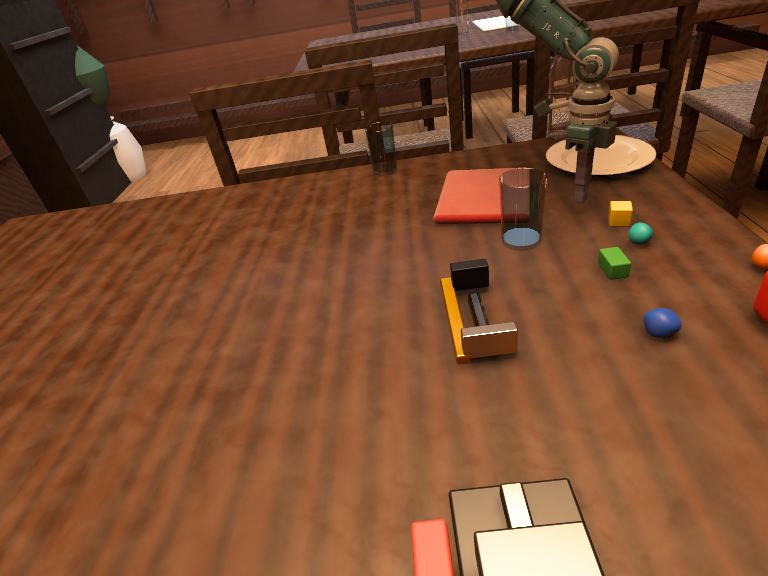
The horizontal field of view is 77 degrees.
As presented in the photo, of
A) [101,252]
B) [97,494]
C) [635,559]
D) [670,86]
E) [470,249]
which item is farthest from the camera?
[670,86]

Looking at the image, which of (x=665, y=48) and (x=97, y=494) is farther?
(x=665, y=48)

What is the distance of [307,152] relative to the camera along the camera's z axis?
3.664 meters

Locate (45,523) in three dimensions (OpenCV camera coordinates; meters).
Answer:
(-0.375, 0.261, 0.538)

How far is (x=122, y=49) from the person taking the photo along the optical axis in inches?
157.36

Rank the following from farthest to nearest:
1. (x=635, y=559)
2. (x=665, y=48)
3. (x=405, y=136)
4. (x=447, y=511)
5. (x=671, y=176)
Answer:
1. (x=665, y=48)
2. (x=405, y=136)
3. (x=671, y=176)
4. (x=447, y=511)
5. (x=635, y=559)

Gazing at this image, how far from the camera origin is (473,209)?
0.930 meters

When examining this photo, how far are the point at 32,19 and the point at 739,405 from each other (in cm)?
381.1

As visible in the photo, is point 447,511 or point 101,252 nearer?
point 447,511

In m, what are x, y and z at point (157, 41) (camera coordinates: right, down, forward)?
(-1.852, -2.015, 3.969)

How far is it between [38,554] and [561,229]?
857 millimetres

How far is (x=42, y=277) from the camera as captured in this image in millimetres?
1007

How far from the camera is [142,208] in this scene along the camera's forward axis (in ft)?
4.032

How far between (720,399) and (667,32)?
1.442 m

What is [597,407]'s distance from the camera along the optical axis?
0.554 m

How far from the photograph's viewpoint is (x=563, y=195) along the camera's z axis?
964 millimetres

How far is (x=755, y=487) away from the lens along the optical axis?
0.457 meters

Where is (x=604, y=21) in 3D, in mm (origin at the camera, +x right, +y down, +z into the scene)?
(964, -1165, 2122)

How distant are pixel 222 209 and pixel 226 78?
353.3 cm

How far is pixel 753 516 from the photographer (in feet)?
1.434

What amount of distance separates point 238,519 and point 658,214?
81.7 centimetres

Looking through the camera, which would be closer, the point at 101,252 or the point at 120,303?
the point at 120,303

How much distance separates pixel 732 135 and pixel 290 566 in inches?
133.32
